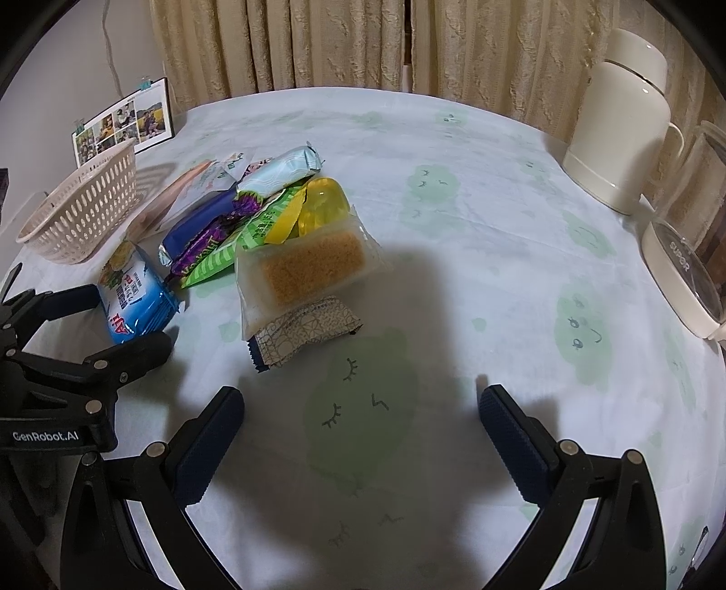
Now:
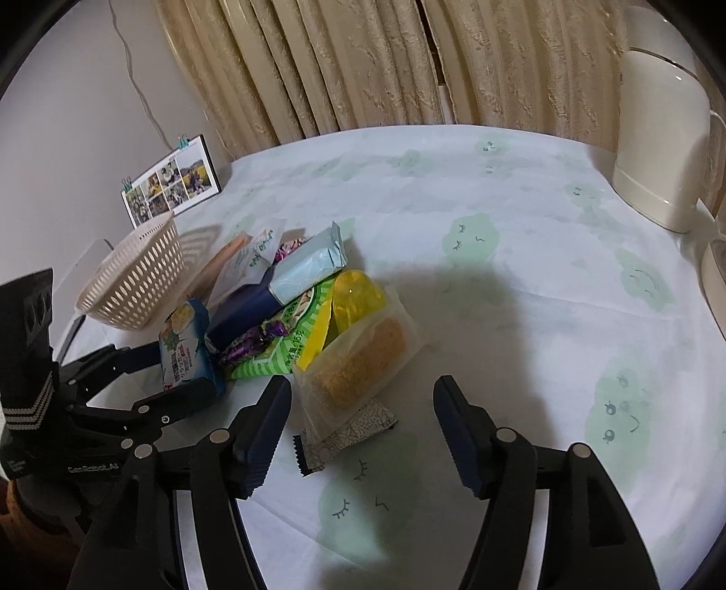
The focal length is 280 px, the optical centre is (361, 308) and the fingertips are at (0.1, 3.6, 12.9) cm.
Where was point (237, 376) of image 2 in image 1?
[193, 281]
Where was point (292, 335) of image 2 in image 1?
[262, 215]
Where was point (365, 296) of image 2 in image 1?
[333, 203]
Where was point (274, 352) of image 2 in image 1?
[240, 234]
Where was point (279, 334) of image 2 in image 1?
[248, 214]
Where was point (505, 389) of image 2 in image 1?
[474, 295]
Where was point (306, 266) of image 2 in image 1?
[278, 168]
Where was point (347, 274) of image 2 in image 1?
[319, 179]
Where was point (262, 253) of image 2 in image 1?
[230, 170]
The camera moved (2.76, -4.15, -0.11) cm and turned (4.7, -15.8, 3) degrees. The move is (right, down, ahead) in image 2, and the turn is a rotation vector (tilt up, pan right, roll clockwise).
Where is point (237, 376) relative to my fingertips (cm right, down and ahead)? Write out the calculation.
In image 1: (193, 281)
Lens distortion: too large to triangulate
Depth ≈ 16.2 cm
Right of the camera ≈ -7.9 cm
Down from the camera ≈ 4.3 cm
From the fingertips = (right, down, depth) − fingertips = (-7.9, 4.3, 16.2) − (0.1, 3.6, 12.9) = (-8.0, 0.7, 3.3) cm
Would the fingertips close on that exact spot? no
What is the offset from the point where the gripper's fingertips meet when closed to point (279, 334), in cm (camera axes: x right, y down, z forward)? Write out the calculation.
In image 1: (248, 214)
Lens distortion: too large to triangulate
Depth ≈ 15.4 cm
Right of the camera ≈ -4.7 cm
Down from the camera ≈ 1.5 cm
From the fingertips = (right, down, depth) − fingertips = (-4.7, 1.5, 15.4) − (0.1, 3.6, 12.9) = (-4.8, -2.1, 2.5) cm
Would the fingertips close on that exact spot? no
